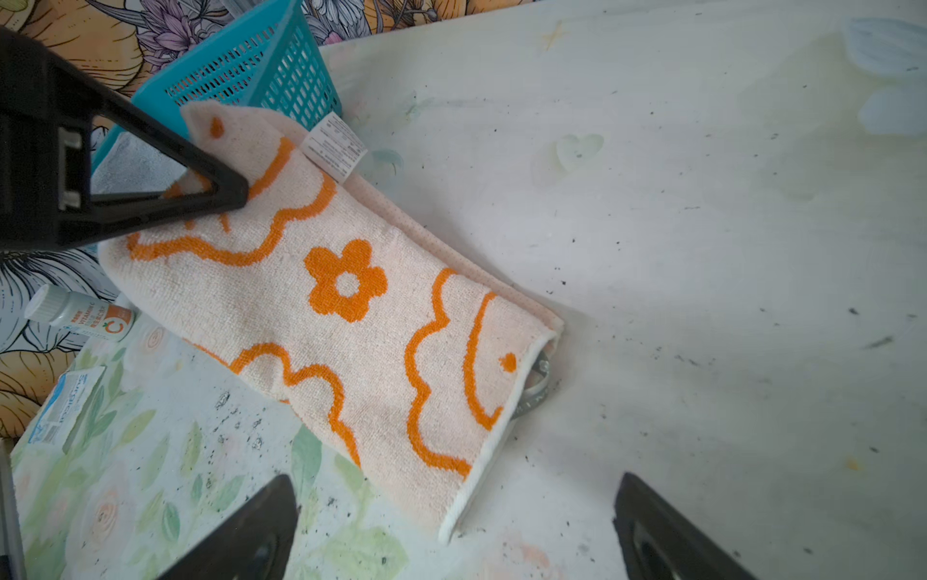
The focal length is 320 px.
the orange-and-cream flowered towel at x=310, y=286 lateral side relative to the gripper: Left.
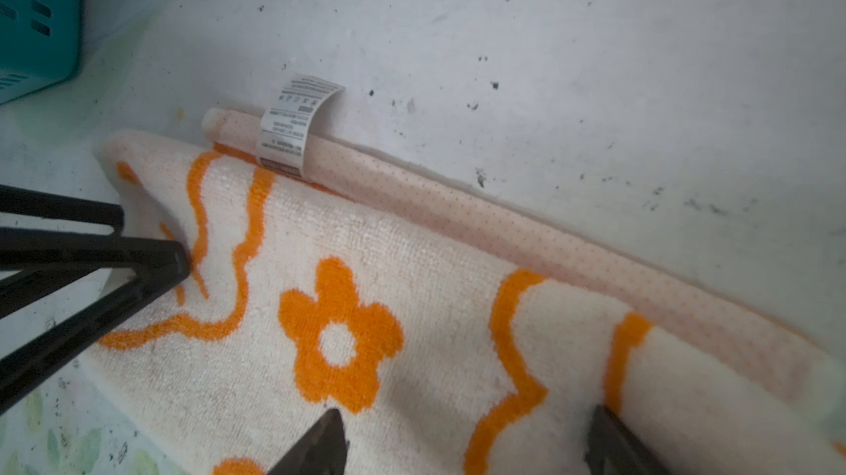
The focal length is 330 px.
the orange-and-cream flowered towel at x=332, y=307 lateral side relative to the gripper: Left.
